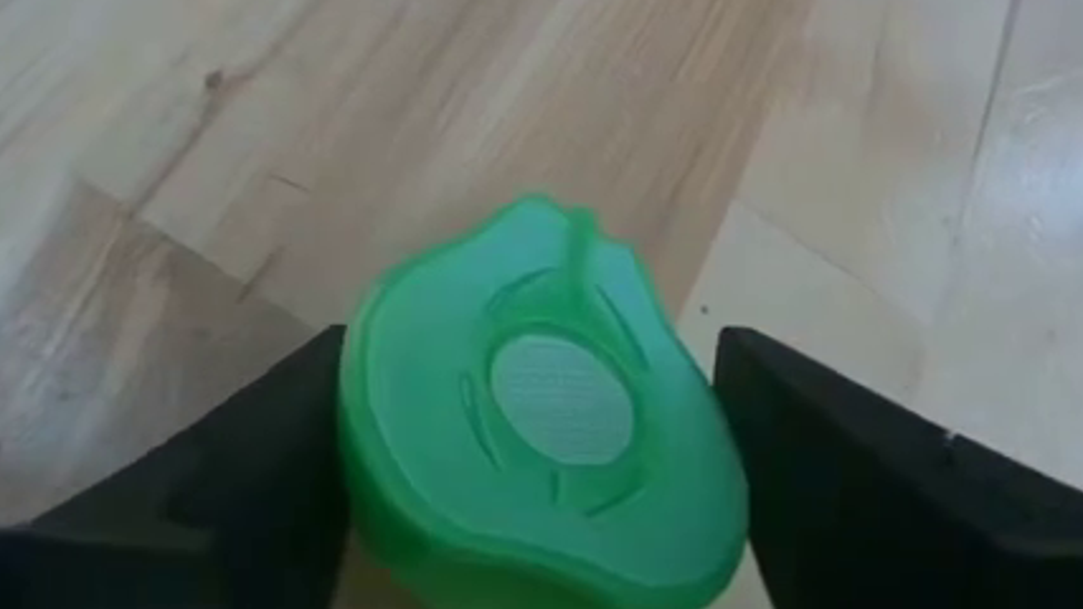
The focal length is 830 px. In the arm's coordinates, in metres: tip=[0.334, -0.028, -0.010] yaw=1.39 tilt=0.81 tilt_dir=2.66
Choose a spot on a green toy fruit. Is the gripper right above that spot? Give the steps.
Green toy fruit: at (533, 430)
Going straight down, the gripper lands at: (553, 364)
Error right in the image ≈ -0.010 m
Error up in the image ≈ -0.012 m
Image right, in the arm's axes = (cos(yaw), sin(yaw)) = (cos(1.39), sin(1.39)) = (0.180, 0.984)
Image up, in the arm's axes = (-sin(yaw), cos(yaw)) = (-0.984, 0.180)
Move = error right · image right + error up · image up = -0.010 · (0.180, 0.984) + (-0.012) · (-0.984, 0.180) = (0.010, -0.012) m
Target = tip + move = (0.334, -0.028) + (0.010, -0.012) = (0.344, -0.040) m
Length of the move = √(0.010² + (-0.012)²) = 0.016 m
Lined up (within 0.02 m)? 0.016 < 0.02, so yes
